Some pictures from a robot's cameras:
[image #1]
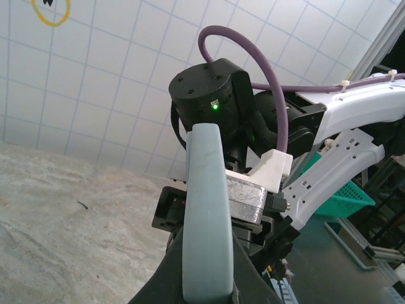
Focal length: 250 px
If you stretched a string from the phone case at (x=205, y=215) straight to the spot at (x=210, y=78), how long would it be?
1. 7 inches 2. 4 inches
1
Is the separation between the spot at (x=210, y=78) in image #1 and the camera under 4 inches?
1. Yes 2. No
2
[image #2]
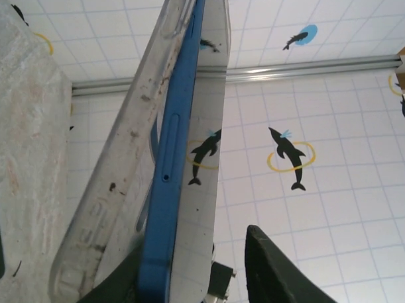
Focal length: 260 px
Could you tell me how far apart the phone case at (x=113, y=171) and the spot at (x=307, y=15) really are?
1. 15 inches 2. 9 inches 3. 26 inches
3
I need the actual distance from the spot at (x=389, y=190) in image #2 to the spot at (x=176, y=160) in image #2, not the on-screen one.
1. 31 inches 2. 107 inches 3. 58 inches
1
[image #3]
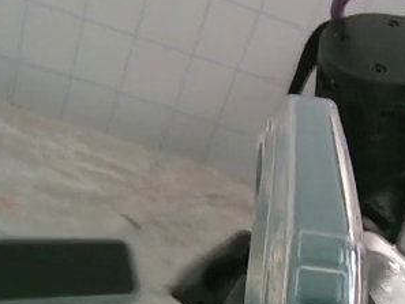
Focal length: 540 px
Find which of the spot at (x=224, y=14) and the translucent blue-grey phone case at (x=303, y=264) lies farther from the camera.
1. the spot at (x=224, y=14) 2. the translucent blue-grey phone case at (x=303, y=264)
1
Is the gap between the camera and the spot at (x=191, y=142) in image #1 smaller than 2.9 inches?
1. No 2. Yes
1
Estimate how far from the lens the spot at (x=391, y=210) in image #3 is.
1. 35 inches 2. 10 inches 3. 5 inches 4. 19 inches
2
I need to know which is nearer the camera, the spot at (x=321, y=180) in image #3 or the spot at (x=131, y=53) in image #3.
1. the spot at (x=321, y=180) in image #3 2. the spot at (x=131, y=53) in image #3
1
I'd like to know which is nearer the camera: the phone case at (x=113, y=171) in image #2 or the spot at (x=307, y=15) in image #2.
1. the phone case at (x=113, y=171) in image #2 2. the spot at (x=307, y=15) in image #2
1
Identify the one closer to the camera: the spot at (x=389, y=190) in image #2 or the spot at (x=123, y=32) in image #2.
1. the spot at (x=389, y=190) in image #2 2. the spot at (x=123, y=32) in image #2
2
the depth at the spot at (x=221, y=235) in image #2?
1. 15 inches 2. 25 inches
2
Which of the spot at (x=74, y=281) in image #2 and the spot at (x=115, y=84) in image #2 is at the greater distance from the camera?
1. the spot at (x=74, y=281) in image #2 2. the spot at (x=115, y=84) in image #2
2
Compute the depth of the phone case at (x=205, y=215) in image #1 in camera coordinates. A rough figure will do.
3 inches
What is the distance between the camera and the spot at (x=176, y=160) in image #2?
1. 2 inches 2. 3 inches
2
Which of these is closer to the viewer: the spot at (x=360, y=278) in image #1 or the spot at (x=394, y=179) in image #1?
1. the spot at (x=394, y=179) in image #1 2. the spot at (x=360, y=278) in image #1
2
